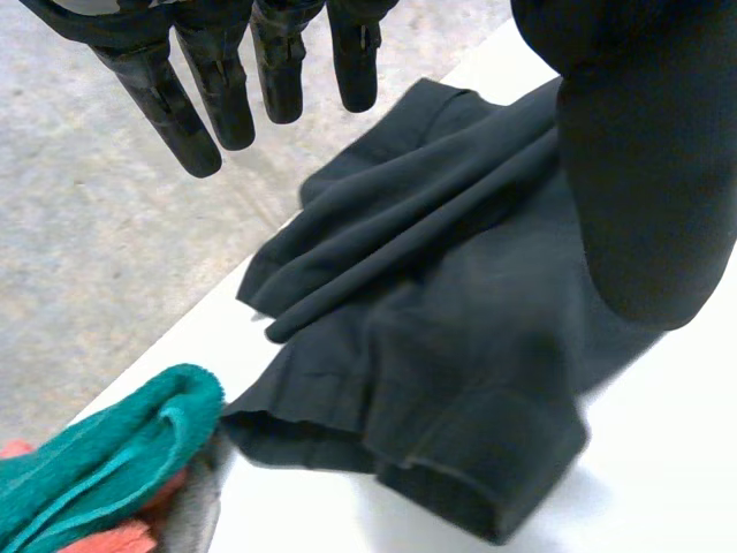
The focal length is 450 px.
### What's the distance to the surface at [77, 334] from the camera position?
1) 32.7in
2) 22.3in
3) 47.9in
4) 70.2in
2

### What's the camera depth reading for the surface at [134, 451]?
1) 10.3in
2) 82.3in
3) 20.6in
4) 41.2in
1

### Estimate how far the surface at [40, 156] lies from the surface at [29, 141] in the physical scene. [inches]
0.7in.

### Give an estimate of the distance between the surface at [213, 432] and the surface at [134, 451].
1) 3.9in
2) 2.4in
2

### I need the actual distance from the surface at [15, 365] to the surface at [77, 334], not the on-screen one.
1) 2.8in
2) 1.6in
1

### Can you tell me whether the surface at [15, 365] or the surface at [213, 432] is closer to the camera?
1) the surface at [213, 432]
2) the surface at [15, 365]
1

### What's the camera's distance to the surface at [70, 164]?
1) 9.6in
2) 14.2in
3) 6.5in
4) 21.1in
4

